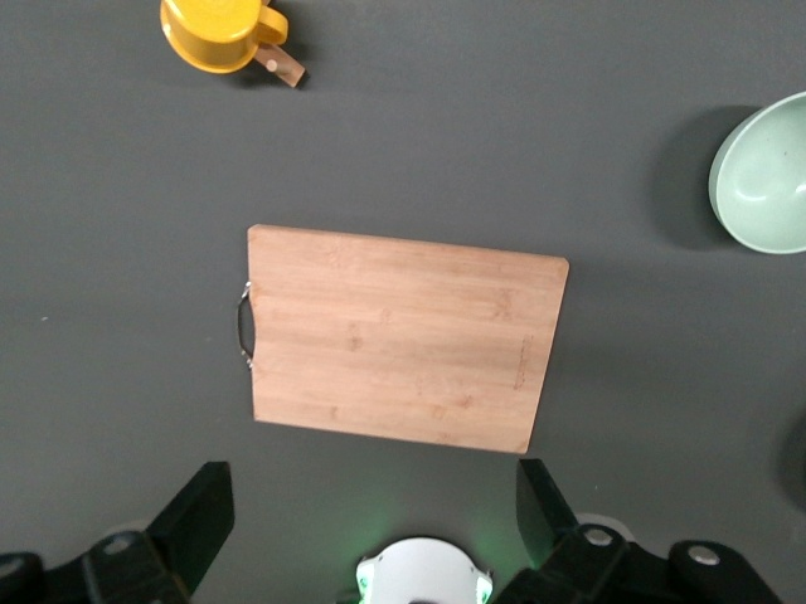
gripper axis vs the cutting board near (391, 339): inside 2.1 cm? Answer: Yes.
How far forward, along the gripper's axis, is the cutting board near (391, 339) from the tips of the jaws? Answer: About 37.2 cm.
